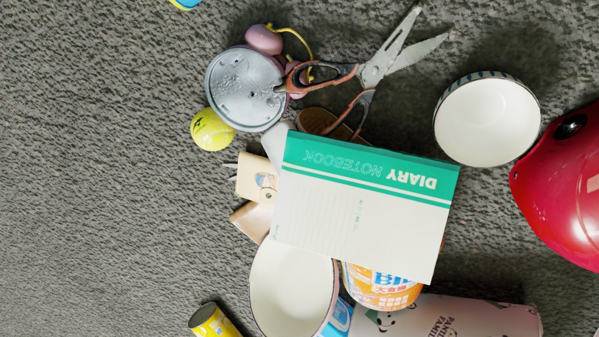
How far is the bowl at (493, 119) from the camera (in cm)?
52.0
